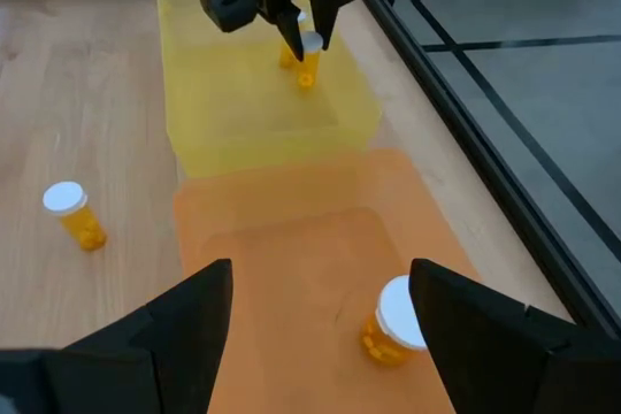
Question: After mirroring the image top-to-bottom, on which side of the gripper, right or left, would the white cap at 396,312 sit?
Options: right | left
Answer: right

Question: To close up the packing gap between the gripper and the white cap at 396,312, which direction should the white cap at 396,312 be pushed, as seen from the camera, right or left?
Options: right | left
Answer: left

